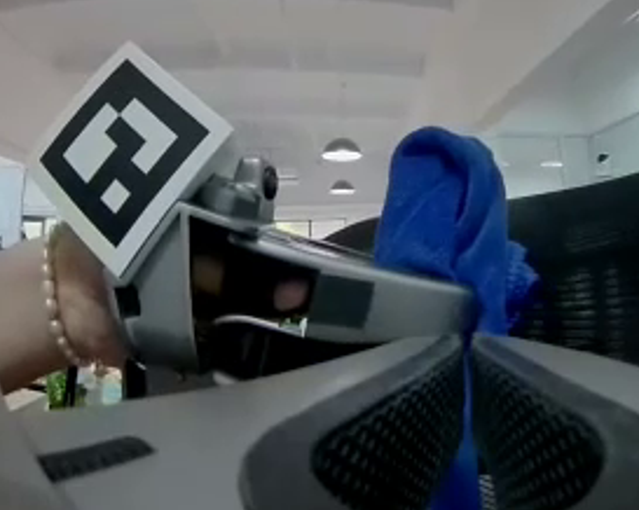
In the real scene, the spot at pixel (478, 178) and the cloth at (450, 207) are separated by 2.0 centimetres, point to point.
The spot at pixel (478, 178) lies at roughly 15.5 centimetres from the camera.
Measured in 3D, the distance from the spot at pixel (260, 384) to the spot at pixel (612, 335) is 13.8 centimetres.
